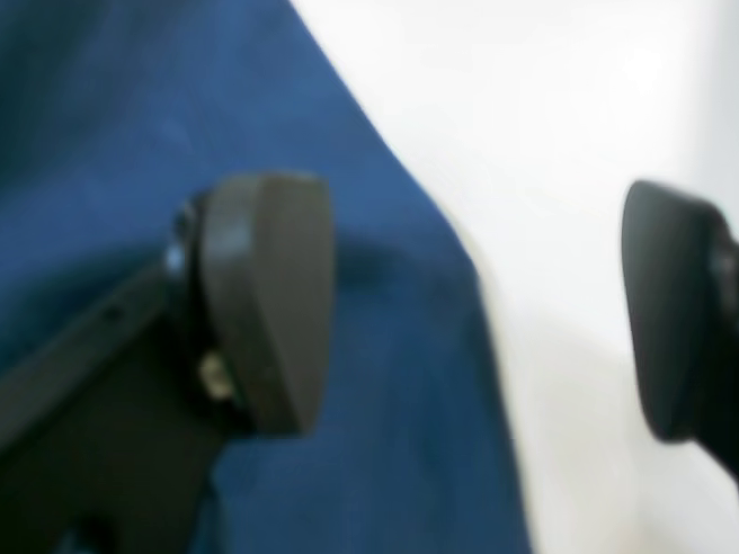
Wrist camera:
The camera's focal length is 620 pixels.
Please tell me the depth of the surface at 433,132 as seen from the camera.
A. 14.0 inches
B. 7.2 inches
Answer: B
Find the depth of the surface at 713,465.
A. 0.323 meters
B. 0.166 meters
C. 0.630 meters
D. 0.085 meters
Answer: B
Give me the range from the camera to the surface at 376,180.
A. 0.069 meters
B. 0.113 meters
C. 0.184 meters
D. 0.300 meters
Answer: C
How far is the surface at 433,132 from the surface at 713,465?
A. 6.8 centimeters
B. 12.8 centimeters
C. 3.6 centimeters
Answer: B
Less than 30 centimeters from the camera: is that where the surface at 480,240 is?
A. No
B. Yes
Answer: B
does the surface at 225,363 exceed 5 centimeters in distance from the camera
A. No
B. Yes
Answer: B
